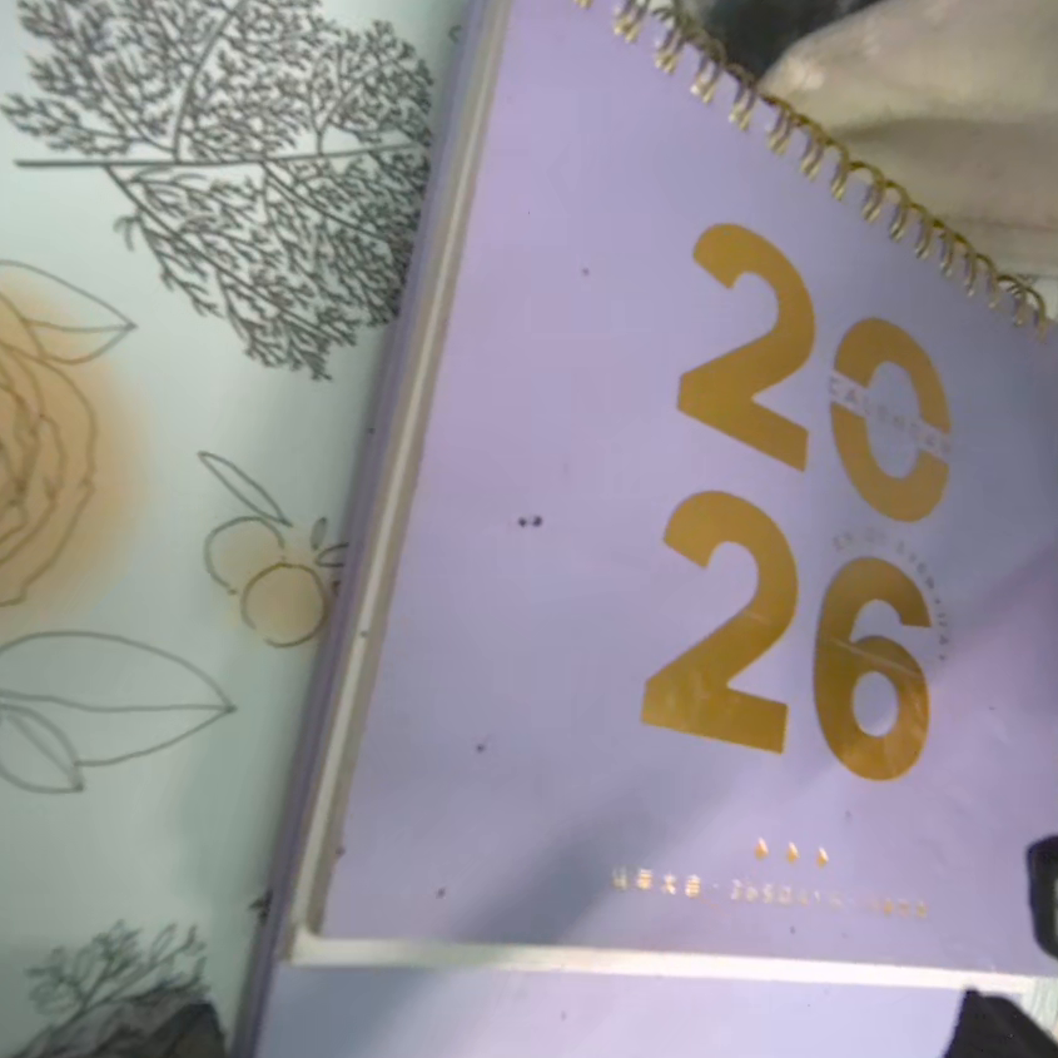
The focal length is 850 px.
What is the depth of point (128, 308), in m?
0.106
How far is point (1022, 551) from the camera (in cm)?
17.8
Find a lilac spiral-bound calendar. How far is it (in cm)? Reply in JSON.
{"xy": [691, 738], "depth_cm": 12.5}
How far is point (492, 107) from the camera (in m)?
0.120
